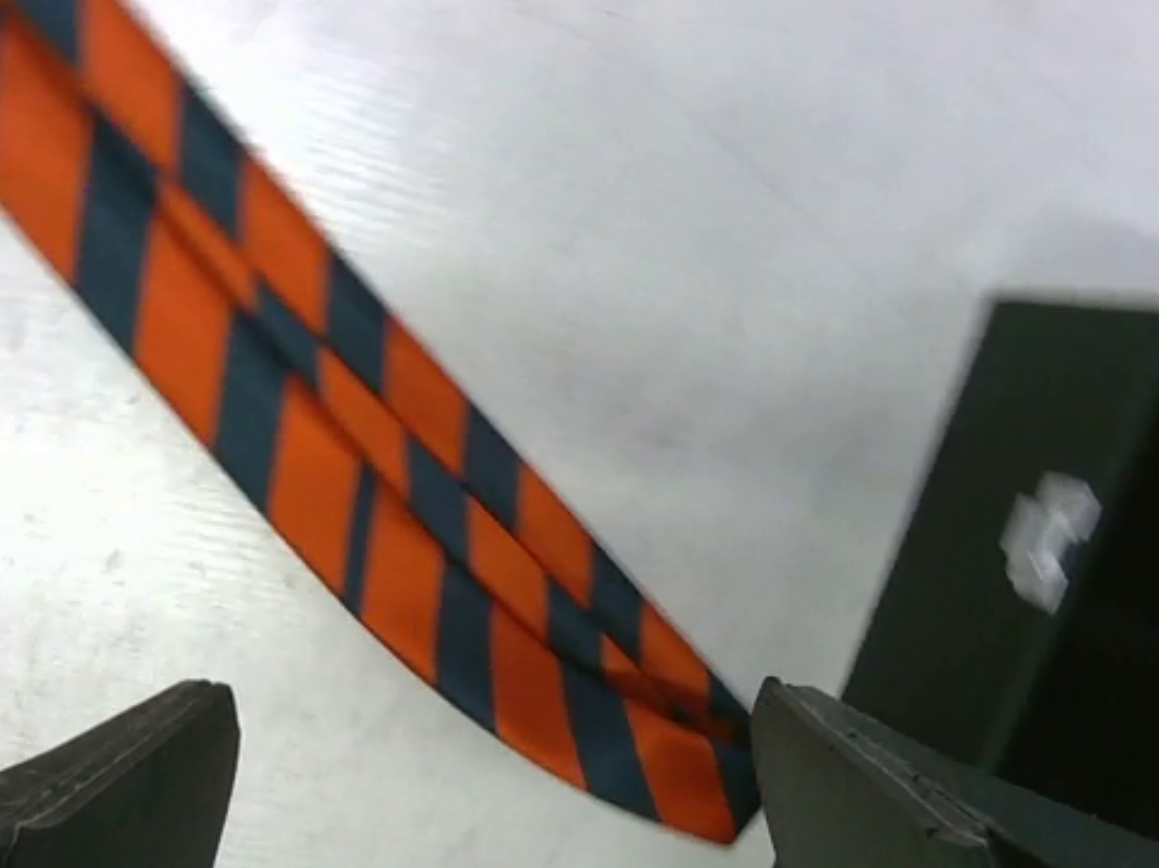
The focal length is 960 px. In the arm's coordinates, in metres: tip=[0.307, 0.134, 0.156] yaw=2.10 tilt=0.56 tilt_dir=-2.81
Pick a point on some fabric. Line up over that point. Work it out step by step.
Fabric: at (309, 389)
Going straight down, the gripper lands at: (423, 471)
Error right in the image ≈ -0.033 m
Error up in the image ≈ 0.025 m
Image right, in the arm's axes = (cos(yaw), sin(yaw)) = (cos(2.10), sin(2.10)) = (-0.505, 0.863)
Image up, in the arm's axes = (-sin(yaw), cos(yaw)) = (-0.863, -0.505)
Move = error right * image right + error up * image up = -0.033 * (-0.505, 0.863) + 0.025 * (-0.863, -0.505) = (-0.005, -0.041) m
Target = tip + move = (0.307, 0.134) + (-0.005, -0.041) = (0.302, 0.093) m
Length of the move = sqrt((-0.005)^2 + (-0.041)^2) = 0.041 m
Already lined up (within 0.02 m)? 0.041 >= 0.02, so no
